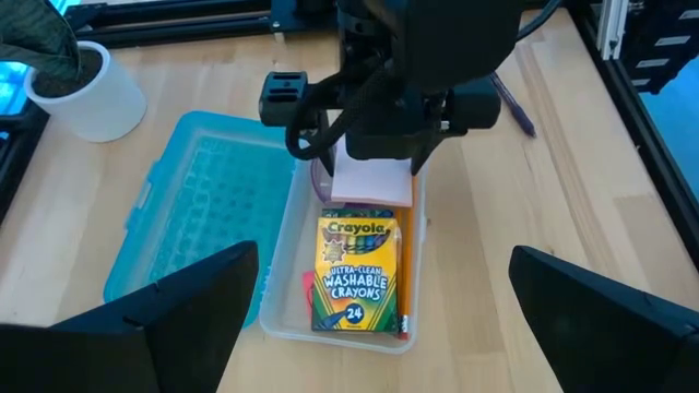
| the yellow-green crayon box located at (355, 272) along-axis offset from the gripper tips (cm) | 16.3 |
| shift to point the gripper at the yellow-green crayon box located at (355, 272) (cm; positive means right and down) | (-0.8, +10.3) |
